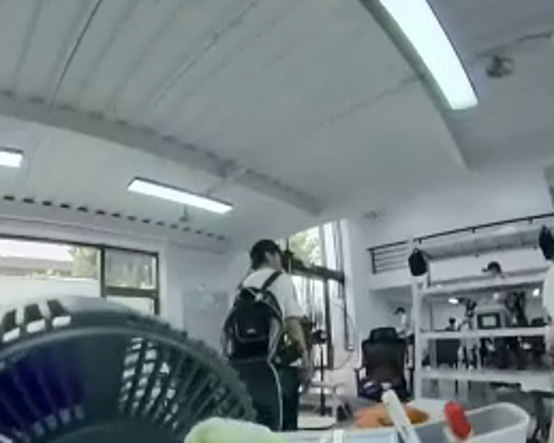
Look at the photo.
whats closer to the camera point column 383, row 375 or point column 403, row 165 Looking at point column 383, row 375 and point column 403, row 165, what sits nearer the lens is point column 383, row 375.
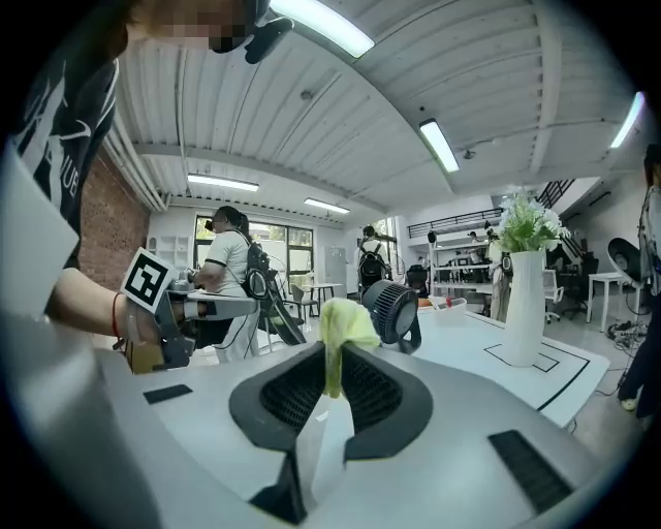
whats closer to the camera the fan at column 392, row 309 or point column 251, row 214 Looking at the fan at column 392, row 309 and point column 251, row 214, what sits nearer the lens is the fan at column 392, row 309.
